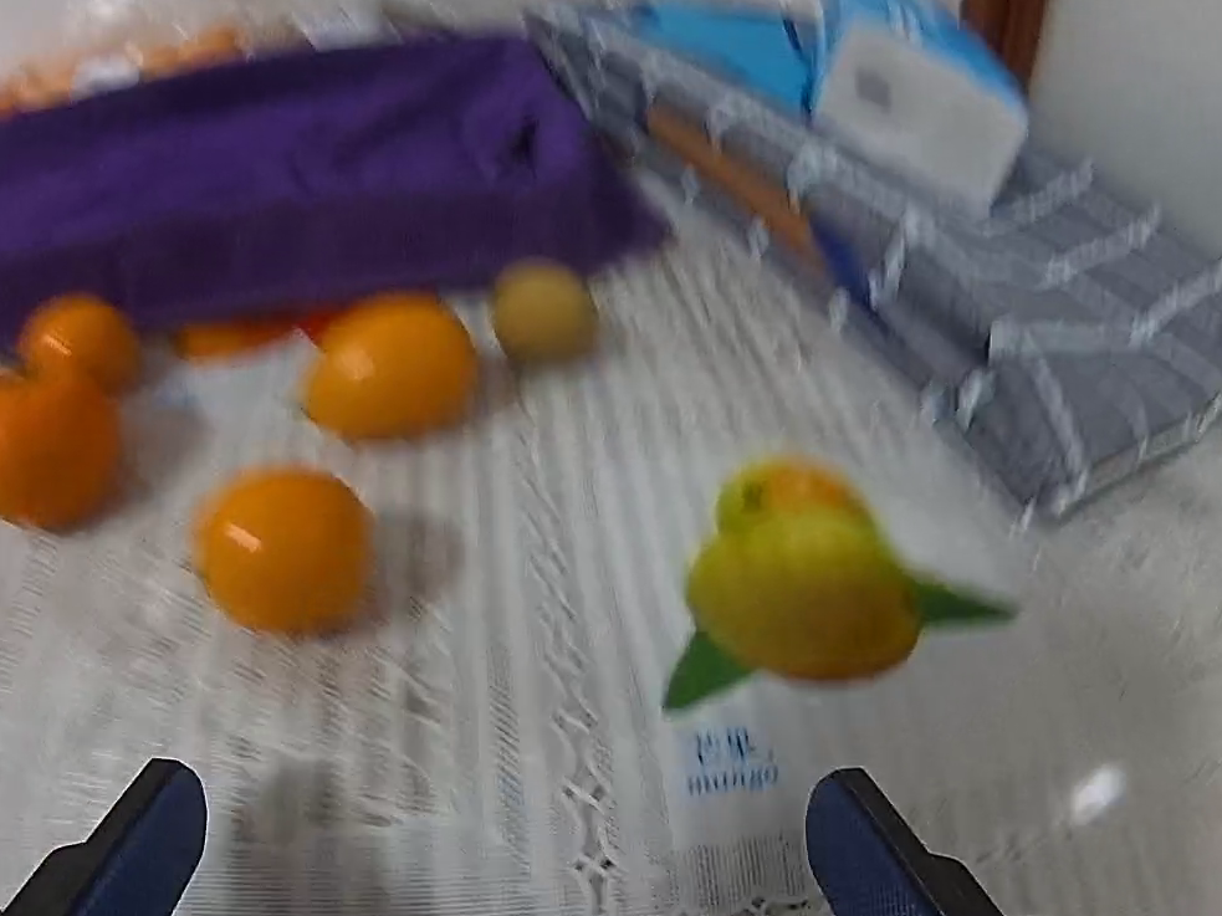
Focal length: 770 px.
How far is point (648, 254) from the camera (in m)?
0.23
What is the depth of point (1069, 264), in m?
0.22
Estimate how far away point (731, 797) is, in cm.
12.5
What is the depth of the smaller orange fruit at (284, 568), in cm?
14.3
